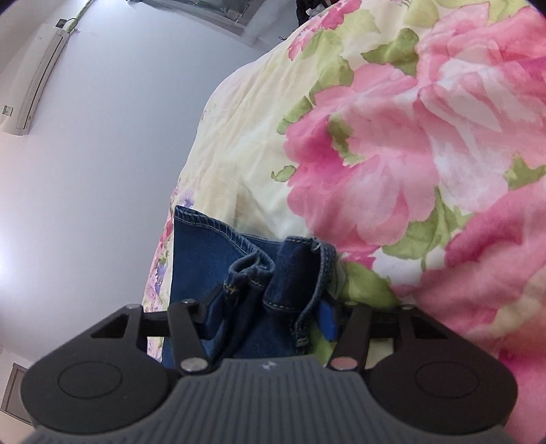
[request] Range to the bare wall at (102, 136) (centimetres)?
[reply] About 142.1cm
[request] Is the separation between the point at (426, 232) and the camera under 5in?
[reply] Yes
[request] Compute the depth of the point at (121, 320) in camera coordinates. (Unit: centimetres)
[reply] About 7.8cm
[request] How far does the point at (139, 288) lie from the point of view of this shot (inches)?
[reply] About 73.9in
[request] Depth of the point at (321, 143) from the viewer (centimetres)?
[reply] About 16.0cm
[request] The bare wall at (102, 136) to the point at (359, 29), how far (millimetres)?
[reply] About 1849mm
